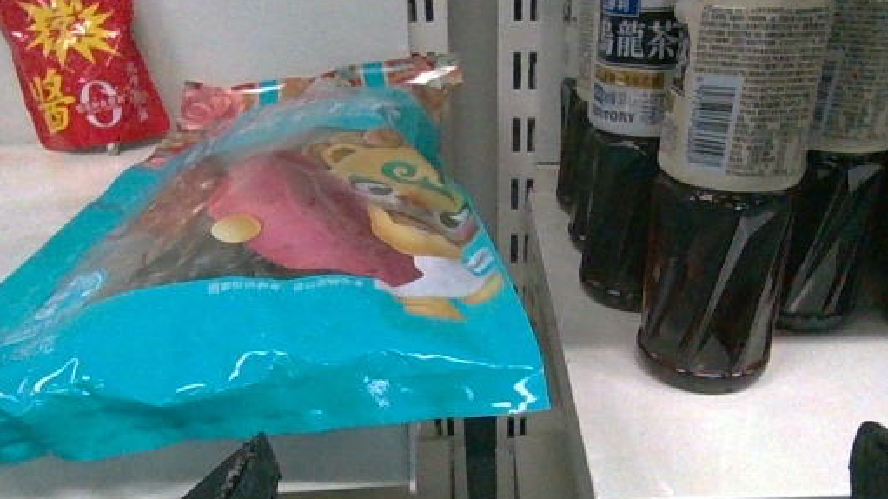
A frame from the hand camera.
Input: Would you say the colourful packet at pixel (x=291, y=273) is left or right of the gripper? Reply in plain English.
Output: The side of the gripper that the colourful packet at pixel (x=291, y=273) is on is the left.
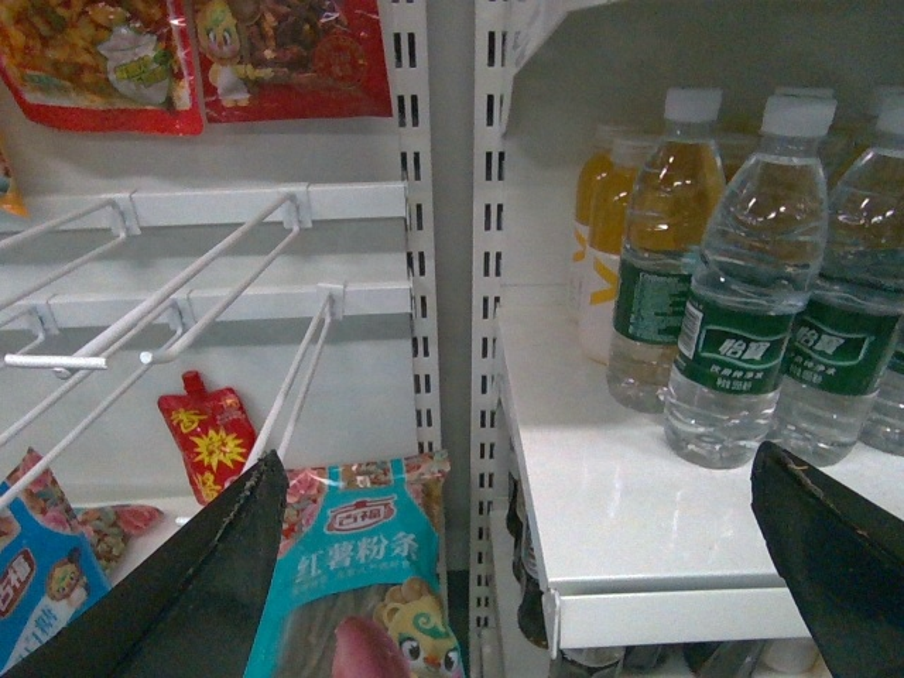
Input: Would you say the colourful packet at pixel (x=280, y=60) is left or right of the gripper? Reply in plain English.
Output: The side of the gripper that the colourful packet at pixel (x=280, y=60) is on is the left.
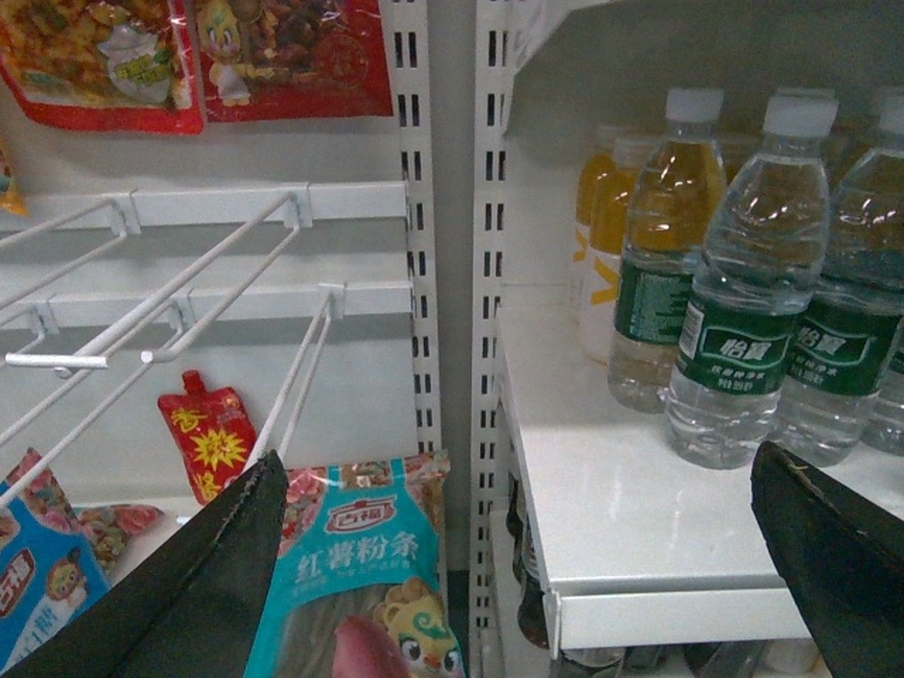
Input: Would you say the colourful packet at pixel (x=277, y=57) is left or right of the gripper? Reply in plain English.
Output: The side of the gripper that the colourful packet at pixel (x=277, y=57) is on is the left.
